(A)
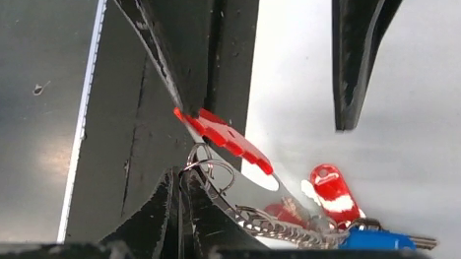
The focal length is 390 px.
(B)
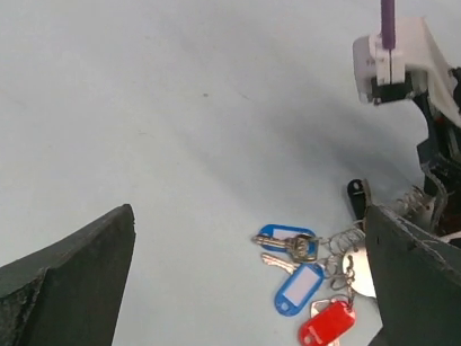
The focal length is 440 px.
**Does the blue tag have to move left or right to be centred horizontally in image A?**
left

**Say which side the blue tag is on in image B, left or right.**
right

